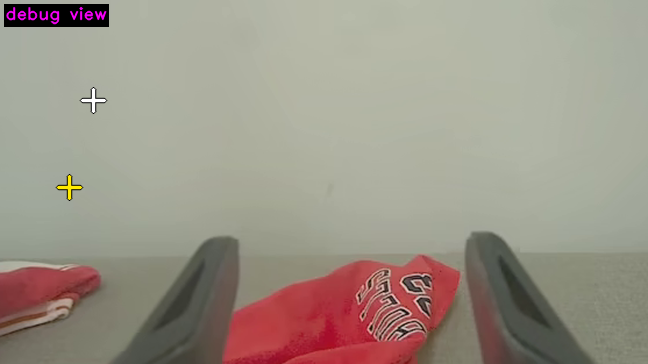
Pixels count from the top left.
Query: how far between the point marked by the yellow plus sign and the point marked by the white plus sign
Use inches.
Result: 4.6 in
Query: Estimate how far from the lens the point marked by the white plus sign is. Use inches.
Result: 25.5 in
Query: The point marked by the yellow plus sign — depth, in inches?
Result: 27.3 in
